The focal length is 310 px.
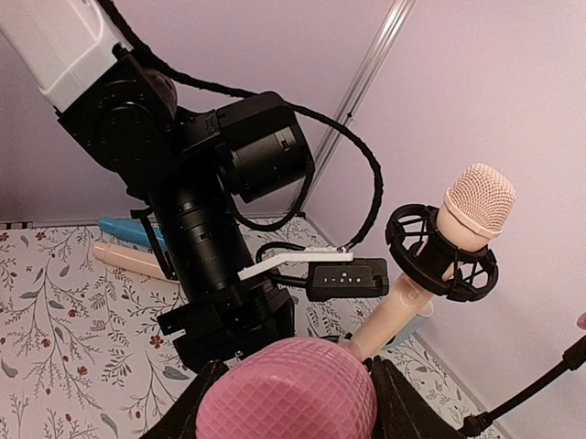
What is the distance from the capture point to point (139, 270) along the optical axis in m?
0.412

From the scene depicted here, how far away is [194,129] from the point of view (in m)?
0.183

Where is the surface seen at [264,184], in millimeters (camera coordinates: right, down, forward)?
(-20, -23, 210)

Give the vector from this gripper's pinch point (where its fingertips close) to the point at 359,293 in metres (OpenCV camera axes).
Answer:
(0.039, -0.006, 0.093)

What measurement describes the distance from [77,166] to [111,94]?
1.325 feet

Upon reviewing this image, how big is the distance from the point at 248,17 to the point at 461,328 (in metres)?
0.703

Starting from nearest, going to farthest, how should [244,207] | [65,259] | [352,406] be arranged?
1. [352,406]
2. [65,259]
3. [244,207]

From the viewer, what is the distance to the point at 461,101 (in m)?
0.530

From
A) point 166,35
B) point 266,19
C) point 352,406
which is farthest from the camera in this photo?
point 266,19

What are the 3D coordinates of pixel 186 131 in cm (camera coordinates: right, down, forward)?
(-6.7, -5.4, 18.3)

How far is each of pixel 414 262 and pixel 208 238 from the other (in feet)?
0.450

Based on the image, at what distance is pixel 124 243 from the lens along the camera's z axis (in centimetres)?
45.2

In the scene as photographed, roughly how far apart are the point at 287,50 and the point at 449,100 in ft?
1.100

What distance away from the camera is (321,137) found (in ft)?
2.465

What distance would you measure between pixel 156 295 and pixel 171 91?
1.059 feet

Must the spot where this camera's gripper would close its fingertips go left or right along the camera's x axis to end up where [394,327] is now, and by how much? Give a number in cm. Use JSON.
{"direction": "right", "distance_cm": 8.7}

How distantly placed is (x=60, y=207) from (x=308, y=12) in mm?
583

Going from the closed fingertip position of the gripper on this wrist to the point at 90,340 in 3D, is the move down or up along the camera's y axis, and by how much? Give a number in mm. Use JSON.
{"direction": "down", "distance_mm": 95}

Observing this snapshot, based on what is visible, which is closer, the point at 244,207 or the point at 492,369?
the point at 492,369

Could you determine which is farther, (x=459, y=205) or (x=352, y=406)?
(x=459, y=205)

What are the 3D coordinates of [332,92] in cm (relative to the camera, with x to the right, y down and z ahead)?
(8.9, -28.8, 67.7)

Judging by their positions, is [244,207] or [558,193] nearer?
[558,193]

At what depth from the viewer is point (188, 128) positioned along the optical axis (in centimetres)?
18.3

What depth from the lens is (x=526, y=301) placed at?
44.7 cm

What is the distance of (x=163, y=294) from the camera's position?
41.3cm

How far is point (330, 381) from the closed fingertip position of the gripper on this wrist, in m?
0.033

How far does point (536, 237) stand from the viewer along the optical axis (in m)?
0.438
